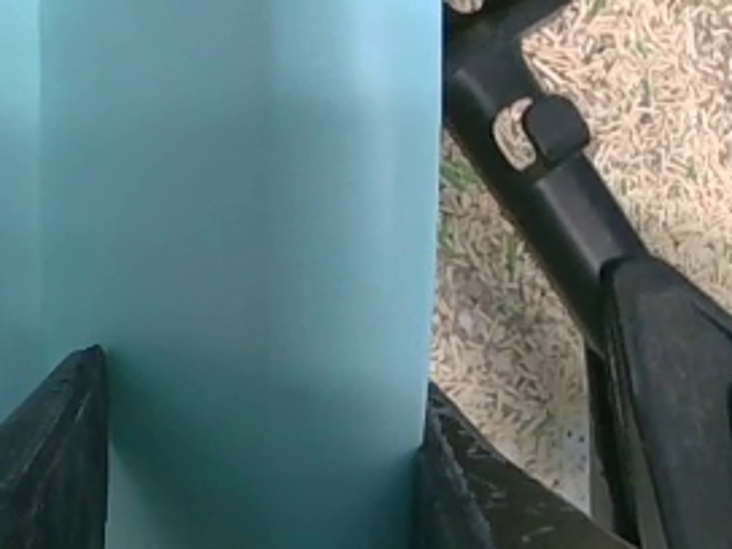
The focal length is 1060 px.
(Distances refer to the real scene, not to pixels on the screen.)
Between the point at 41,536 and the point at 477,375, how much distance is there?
22.8 centimetres

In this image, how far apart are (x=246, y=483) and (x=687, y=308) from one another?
0.440 ft

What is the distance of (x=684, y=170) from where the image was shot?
36.5 cm

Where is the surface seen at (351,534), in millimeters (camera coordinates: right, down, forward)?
(-2, 30, 123)

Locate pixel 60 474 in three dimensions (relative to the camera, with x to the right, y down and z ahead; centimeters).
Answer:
(-3.3, 2.2, 11.2)

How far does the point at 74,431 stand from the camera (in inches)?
4.64

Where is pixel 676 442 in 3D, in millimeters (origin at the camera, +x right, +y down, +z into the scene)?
(65, 35, 225)

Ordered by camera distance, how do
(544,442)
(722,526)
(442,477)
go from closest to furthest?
(442,477), (722,526), (544,442)

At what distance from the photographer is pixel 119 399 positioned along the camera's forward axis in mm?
140

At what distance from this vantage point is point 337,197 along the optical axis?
112 mm

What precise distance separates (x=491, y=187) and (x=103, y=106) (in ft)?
0.393

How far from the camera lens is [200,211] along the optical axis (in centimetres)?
12.2

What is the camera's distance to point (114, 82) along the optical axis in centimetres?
13.2

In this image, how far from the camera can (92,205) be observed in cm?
13.8

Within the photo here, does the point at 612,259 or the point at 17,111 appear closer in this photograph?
the point at 17,111

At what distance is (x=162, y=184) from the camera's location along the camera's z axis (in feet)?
0.416

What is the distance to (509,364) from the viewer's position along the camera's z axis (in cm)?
32.9

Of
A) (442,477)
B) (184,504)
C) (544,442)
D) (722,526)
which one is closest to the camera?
(442,477)

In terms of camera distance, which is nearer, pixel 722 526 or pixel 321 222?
pixel 321 222

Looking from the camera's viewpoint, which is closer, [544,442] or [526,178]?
[526,178]

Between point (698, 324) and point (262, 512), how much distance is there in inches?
5.31

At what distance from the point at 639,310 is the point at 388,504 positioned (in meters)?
0.119
